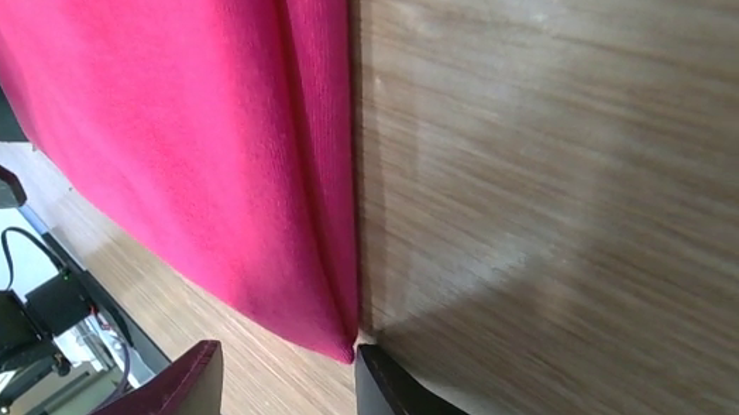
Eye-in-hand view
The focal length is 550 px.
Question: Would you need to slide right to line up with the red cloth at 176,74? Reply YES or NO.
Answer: NO.

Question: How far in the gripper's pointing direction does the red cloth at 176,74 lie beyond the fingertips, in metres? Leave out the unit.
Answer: 0.019

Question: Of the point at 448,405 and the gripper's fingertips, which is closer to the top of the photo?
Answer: The gripper's fingertips.

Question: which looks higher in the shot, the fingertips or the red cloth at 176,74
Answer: The red cloth at 176,74.

